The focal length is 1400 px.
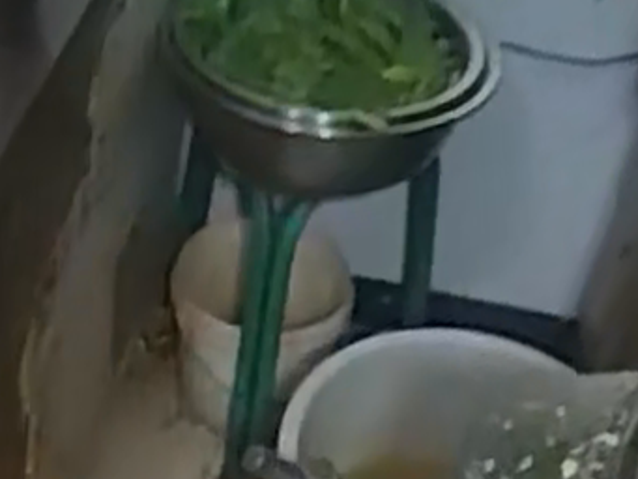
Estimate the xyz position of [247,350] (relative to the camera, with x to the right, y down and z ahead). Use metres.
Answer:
(-0.100, 0.157, 1.968)

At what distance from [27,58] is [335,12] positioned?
19.18 inches

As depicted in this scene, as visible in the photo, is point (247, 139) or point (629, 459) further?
point (247, 139)

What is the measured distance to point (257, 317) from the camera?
1.942 metres

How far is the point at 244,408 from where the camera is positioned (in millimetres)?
1968

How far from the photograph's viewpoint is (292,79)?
1539 mm

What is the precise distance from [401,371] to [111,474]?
1.629ft

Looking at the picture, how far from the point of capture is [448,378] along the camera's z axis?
1.559 metres

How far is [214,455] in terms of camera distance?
1.835 meters

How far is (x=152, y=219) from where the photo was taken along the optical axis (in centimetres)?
164.1

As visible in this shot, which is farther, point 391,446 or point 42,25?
point 391,446

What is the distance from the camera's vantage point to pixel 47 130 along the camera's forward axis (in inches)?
47.70

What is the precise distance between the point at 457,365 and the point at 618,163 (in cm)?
44.2

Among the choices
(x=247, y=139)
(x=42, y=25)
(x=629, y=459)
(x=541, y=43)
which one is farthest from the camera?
(x=541, y=43)

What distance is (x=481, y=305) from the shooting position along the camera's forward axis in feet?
6.631

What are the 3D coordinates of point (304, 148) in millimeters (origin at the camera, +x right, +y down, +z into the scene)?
(-16, -98, 1527)

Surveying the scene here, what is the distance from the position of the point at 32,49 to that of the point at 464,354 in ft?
1.962

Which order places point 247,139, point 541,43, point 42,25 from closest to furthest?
point 42,25 → point 247,139 → point 541,43

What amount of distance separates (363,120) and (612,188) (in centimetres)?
51.5

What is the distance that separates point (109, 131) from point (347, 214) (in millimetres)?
546

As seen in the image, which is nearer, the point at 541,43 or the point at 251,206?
the point at 541,43

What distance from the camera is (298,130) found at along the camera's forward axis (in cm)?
151.0

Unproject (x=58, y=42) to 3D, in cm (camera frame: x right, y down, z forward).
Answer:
(-22.7, -17.2, 122.6)
